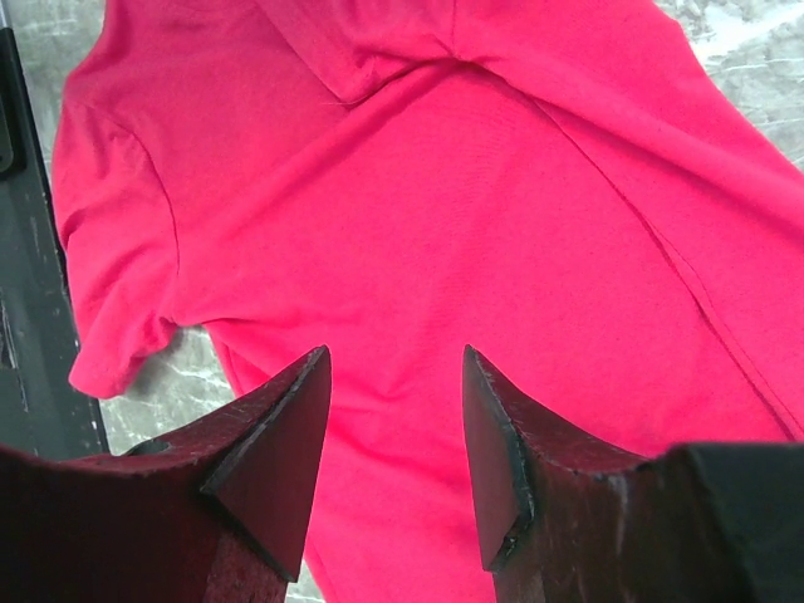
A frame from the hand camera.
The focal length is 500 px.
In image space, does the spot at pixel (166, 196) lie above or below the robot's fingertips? In the photo, the spot at pixel (166, 196) is above the robot's fingertips.
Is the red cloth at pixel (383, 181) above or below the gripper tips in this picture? The red cloth at pixel (383, 181) appears above the gripper tips in the picture.
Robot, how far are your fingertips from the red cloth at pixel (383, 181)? The gap is 16.3 cm.
